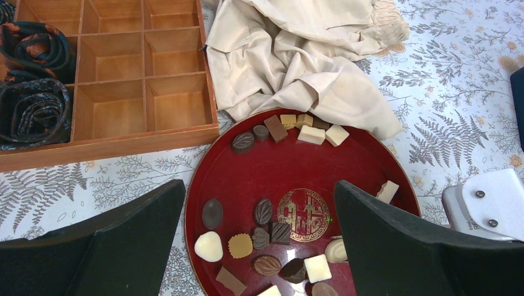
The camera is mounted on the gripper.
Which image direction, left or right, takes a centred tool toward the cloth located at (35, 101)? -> Left.
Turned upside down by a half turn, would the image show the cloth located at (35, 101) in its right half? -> Yes.
